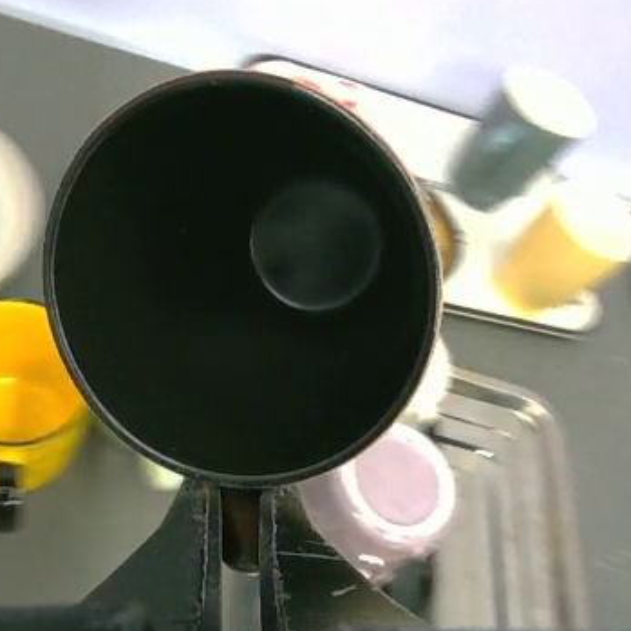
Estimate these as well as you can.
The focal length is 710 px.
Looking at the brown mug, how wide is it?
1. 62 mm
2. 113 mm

1

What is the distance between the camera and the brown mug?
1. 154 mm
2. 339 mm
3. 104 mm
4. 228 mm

1

